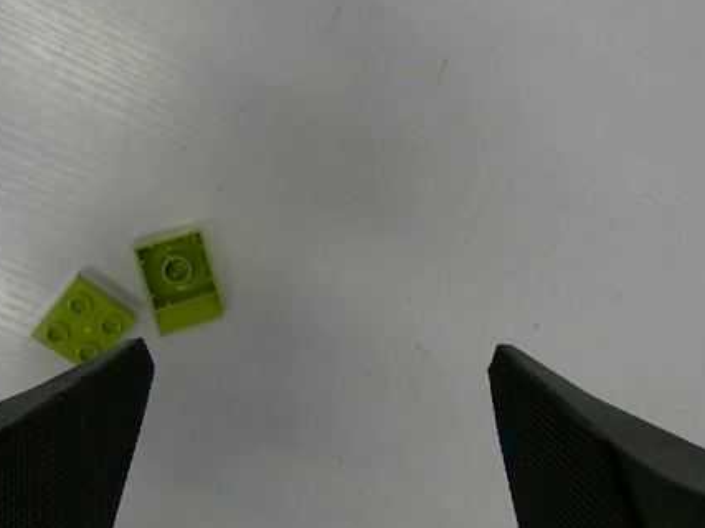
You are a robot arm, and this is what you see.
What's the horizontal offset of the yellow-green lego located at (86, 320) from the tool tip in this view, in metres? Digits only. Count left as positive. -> +0.109
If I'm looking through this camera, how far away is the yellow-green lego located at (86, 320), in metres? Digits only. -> 0.286
